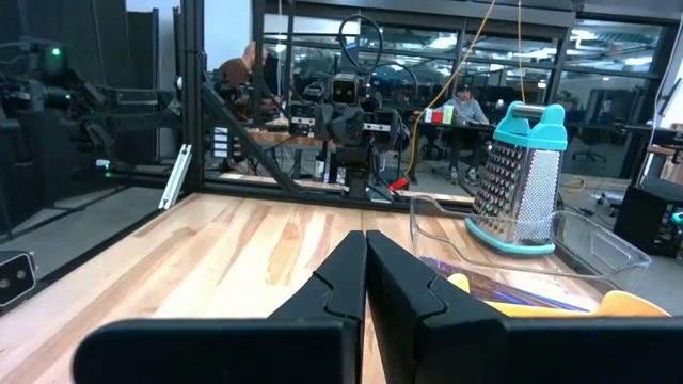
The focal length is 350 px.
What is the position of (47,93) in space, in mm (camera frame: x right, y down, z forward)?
(-584, -197, 685)

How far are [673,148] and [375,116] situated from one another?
3.97 metres

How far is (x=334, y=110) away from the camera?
581 millimetres

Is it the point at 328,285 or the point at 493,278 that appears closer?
the point at 328,285

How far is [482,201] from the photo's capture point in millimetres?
660

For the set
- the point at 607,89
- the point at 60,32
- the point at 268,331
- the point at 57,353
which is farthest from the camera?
the point at 607,89

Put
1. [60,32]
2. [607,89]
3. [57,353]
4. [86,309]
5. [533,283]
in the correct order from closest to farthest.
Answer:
1. [57,353]
2. [86,309]
3. [533,283]
4. [60,32]
5. [607,89]

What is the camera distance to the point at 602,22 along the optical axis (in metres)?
4.16

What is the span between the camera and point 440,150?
13.936ft

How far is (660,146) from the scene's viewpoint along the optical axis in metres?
3.37

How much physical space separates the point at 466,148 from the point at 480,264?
391.4 cm

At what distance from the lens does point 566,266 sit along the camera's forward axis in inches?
22.74

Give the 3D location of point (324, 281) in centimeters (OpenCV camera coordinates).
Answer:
(-0.3, 1.8, 7.2)

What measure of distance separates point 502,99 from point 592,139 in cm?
133.2

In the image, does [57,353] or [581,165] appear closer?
[57,353]

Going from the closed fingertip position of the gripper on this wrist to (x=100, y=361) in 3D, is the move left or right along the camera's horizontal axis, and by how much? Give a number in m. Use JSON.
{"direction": "left", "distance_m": 0.035}

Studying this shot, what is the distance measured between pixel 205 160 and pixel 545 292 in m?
0.69

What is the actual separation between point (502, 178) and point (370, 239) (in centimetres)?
58.7

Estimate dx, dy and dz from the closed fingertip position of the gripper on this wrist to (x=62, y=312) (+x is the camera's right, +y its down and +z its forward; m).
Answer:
(-0.303, 0.108, 0.253)

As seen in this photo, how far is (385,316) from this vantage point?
80mm

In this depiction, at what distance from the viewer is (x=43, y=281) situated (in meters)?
0.40

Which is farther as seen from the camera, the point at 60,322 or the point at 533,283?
the point at 533,283

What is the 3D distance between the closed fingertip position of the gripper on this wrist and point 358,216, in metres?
0.62

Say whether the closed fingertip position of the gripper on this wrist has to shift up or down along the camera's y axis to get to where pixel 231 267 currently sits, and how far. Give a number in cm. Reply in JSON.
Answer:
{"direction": "down", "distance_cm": 8.6}

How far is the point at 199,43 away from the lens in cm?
68.6

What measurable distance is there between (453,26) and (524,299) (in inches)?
167.88

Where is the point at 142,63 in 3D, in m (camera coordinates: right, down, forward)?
(-1.853, -1.204, 3.224)
